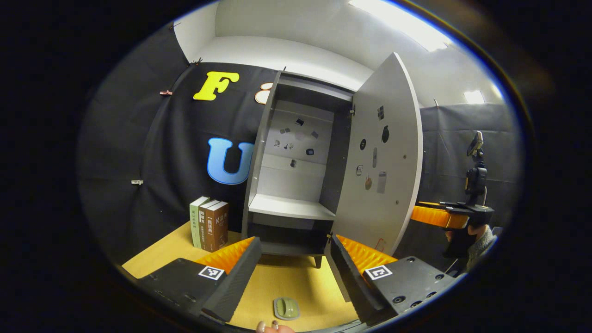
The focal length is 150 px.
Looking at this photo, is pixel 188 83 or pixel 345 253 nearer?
pixel 345 253

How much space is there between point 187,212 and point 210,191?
0.879ft

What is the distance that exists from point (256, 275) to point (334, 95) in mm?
946

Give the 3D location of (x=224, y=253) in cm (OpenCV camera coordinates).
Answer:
(-6.0, 8.4, 9.8)

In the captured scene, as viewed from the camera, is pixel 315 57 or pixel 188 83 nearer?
pixel 188 83

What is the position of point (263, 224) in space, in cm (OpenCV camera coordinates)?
(-16.6, 34.5, 74.1)

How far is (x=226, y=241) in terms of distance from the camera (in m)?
0.651

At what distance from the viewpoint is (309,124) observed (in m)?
0.829

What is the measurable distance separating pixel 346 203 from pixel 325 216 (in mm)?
113

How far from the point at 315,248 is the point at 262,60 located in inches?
61.02

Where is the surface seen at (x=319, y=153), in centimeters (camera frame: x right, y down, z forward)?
(14.6, -9.8, 83.9)

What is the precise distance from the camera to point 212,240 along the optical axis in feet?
1.682

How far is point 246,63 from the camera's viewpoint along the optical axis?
2.925 feet

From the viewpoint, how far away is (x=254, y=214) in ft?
2.404

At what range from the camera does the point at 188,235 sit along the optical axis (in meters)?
0.579

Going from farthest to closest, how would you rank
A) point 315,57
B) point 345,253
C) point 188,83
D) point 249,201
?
point 315,57, point 188,83, point 249,201, point 345,253

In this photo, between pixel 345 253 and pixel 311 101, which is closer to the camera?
pixel 345 253

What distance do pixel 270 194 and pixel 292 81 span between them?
2.156ft

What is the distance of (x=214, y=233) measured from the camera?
0.520 m

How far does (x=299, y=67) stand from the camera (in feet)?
3.391

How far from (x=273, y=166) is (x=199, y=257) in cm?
66.1

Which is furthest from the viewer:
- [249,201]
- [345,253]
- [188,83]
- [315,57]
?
[315,57]

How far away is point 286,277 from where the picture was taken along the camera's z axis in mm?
454
